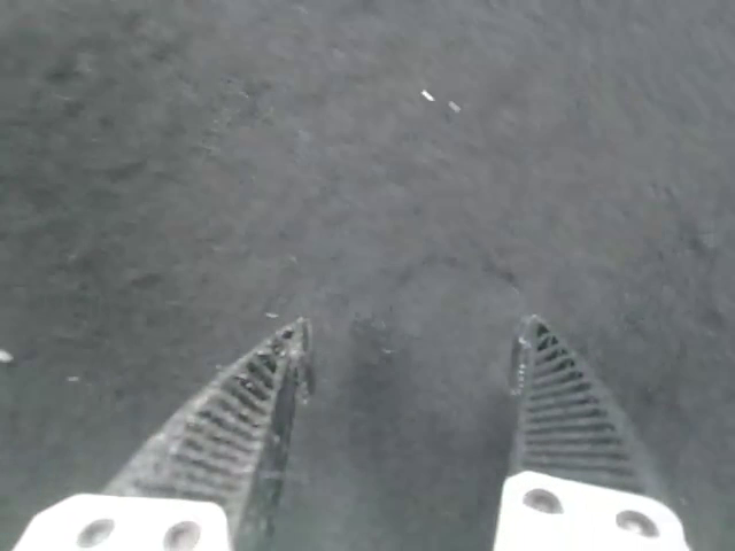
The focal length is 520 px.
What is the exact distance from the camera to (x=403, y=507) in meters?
0.141

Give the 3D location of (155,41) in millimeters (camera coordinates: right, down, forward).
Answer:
(-59, -65, 149)

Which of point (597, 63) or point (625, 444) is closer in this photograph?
point (625, 444)

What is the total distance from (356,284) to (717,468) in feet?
0.382

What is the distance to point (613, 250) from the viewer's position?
15.5 cm

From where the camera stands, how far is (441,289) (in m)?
0.149

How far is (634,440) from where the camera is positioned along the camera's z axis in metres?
0.090

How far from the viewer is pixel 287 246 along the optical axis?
14.6 centimetres

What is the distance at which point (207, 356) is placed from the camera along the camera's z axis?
0.462 feet

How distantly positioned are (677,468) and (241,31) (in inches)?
6.97

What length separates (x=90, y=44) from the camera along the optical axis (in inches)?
5.81

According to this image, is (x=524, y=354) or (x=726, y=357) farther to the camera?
(x=726, y=357)

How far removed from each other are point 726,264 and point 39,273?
7.74 inches

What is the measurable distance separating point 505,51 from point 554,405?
0.364 feet

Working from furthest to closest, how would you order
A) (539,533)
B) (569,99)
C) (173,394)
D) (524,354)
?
(569,99) → (173,394) → (524,354) → (539,533)

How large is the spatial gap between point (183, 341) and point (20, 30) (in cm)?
9.9

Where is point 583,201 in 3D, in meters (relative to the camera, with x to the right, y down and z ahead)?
(0.066, -0.020, 0.156)

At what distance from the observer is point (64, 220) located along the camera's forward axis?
142 millimetres

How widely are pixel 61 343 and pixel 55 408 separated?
0.65 inches

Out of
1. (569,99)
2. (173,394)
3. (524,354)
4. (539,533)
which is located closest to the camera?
(539,533)

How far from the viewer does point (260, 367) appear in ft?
0.359

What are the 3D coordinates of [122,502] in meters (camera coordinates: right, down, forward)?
(-0.035, 0.034, 0.076)

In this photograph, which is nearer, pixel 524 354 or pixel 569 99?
pixel 524 354
